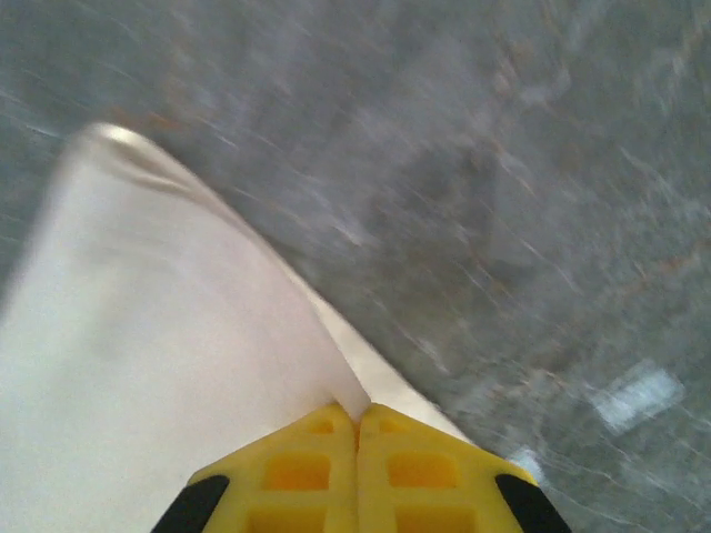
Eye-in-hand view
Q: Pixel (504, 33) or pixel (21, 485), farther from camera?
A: Pixel (21, 485)
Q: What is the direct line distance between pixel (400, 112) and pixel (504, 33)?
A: 31 millimetres
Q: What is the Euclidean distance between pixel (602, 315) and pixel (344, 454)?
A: 81 millimetres
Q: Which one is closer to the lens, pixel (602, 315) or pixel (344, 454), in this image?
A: Pixel (344, 454)
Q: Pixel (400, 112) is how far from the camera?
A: 113 millimetres
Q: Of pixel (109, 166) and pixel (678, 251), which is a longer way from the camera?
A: Pixel (109, 166)
